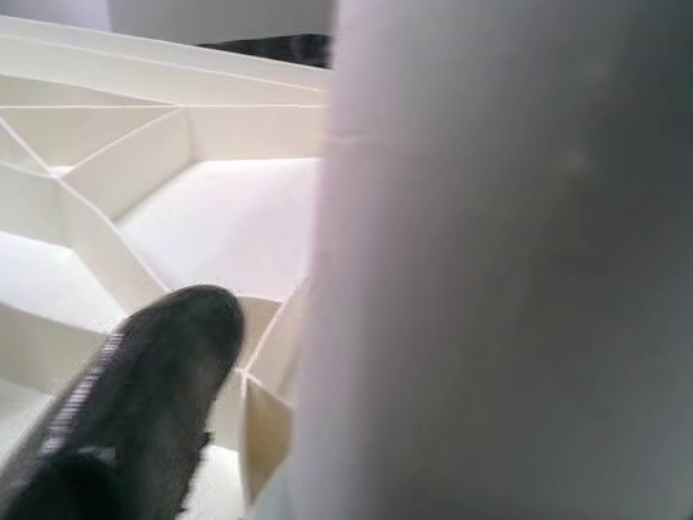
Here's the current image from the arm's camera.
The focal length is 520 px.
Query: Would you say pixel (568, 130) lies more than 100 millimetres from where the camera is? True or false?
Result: False
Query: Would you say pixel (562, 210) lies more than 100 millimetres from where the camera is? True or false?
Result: False
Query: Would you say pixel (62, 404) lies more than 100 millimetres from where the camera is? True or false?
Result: False
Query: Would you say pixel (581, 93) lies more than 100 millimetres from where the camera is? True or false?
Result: False
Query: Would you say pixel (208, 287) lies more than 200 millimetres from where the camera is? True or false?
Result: False
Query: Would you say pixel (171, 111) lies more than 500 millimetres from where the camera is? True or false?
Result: False
